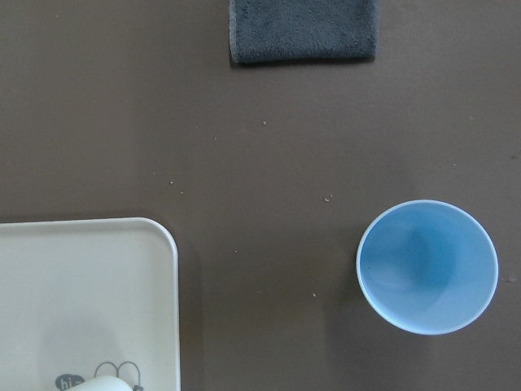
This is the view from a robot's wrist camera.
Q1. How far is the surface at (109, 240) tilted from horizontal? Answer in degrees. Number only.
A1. 0

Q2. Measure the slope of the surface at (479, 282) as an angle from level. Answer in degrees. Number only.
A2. 79

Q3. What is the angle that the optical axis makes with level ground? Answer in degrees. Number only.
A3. 80

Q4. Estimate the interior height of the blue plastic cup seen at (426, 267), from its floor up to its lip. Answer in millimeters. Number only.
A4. 81

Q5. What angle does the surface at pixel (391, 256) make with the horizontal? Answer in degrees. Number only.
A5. 1

